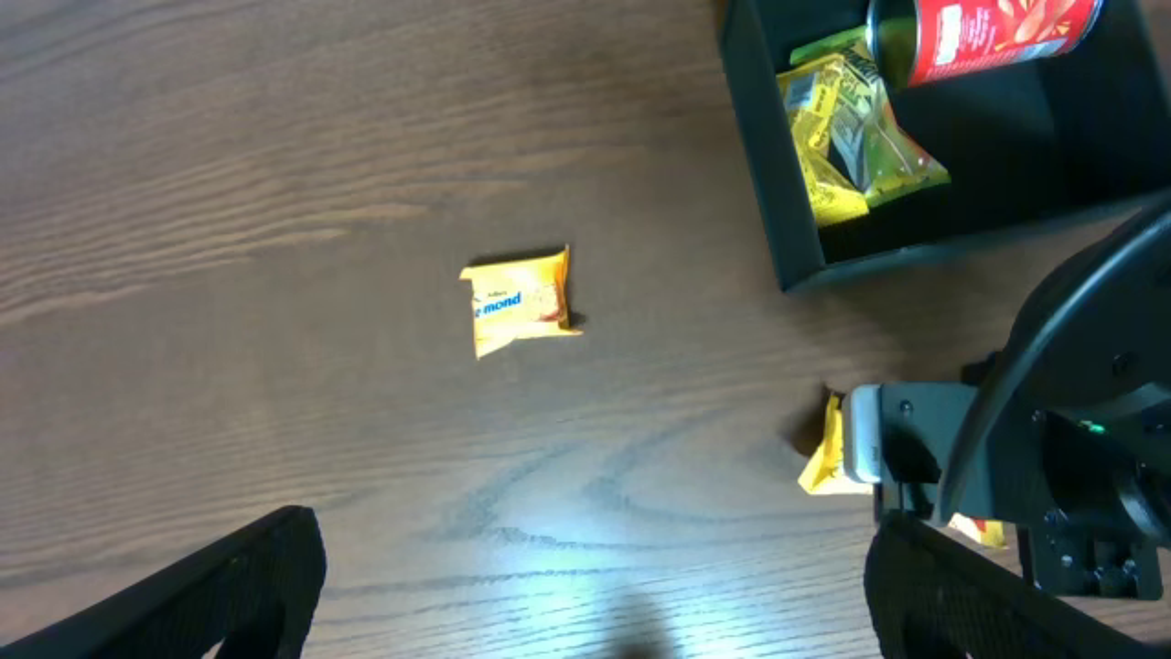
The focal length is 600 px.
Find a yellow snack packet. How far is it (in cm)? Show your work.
Position in the image: (518, 286)
Edges: (472, 312), (564, 293)
Size in pixels = √((564 − 472)² + (312 − 293)²) = 94 px
Real size ≈ 6.1 cm
Distance from the camera = focal length × real size ÷ size in pixels = 600 × 6.1 ÷ 94 = 38.9 cm
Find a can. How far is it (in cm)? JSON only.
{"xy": [937, 39], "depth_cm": 33.3}
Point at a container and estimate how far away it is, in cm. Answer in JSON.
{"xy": [1043, 129], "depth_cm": 38.3}
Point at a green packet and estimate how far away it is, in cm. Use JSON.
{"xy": [891, 171], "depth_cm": 35.9}
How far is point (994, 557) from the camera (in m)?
0.358
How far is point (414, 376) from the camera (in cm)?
41.2
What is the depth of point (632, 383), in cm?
39.8
